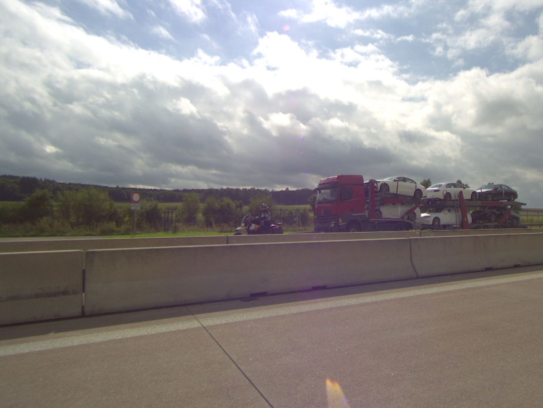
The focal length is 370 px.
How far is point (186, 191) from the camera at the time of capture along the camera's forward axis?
7118cm

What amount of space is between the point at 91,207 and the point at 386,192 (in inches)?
2059

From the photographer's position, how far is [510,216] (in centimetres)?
2799

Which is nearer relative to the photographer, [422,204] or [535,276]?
[535,276]

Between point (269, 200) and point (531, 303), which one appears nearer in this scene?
point (531, 303)

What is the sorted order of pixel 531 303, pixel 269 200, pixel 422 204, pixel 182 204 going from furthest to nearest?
1. pixel 269 200
2. pixel 182 204
3. pixel 422 204
4. pixel 531 303

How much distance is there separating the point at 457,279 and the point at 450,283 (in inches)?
21.9

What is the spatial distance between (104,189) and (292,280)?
61.9m

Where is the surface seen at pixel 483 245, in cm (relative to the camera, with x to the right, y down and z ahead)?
(529, 100, 879)

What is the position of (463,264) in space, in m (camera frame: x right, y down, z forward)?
(4.49, 1.37, 8.26)

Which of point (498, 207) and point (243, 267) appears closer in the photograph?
point (243, 267)

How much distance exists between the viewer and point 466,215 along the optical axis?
2606 cm

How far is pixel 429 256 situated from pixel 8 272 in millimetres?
7377

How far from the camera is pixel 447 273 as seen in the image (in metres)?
7.81

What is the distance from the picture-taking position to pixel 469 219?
26.0m

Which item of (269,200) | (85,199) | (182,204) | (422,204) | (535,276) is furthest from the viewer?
(269,200)

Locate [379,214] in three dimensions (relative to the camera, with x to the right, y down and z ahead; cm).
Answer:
(659, 64, 2200)

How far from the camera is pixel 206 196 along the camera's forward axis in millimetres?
73486

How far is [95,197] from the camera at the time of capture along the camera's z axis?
204ft

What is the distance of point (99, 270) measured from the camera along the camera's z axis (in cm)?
534

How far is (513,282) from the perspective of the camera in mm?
6854

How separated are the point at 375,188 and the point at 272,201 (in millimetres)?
55628

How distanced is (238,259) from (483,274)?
5.40 metres
